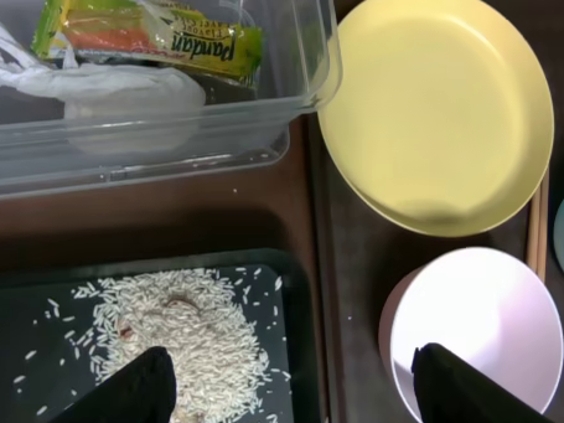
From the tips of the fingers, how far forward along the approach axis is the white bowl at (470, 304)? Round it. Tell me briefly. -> Close to 16 centimetres.
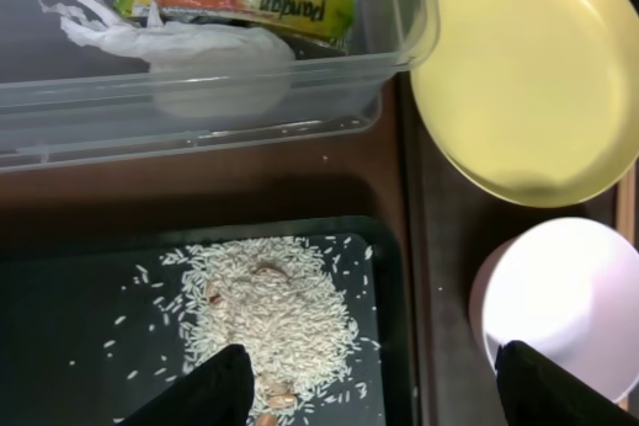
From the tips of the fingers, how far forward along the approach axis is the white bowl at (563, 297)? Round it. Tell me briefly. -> Close to 16 centimetres.
